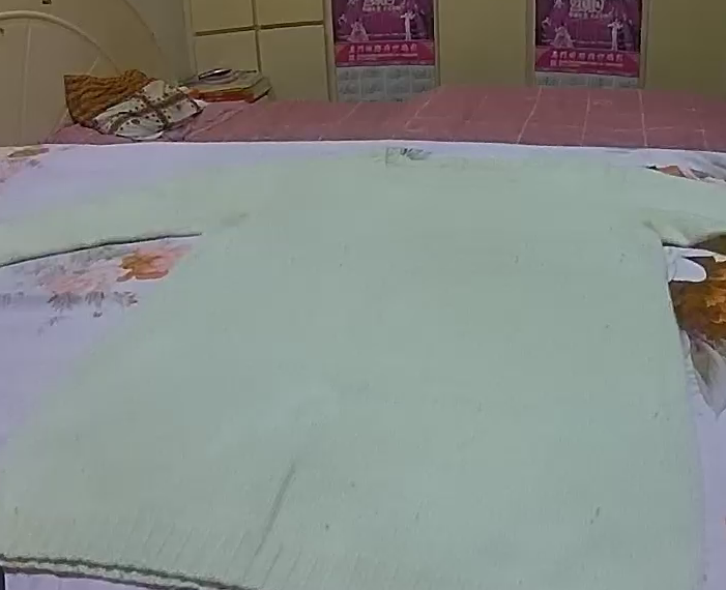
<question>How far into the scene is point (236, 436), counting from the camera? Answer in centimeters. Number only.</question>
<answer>37.0</answer>
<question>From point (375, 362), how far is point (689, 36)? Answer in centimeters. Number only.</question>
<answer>257.7</answer>
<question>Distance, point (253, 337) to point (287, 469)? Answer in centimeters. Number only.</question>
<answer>12.5</answer>
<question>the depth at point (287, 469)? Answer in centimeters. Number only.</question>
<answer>34.2</answer>
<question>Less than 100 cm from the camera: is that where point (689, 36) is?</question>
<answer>no</answer>
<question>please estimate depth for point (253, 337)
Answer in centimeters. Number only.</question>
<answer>45.1</answer>
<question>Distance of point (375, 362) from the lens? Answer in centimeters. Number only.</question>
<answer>41.4</answer>
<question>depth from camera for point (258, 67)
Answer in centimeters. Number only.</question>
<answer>292.5</answer>
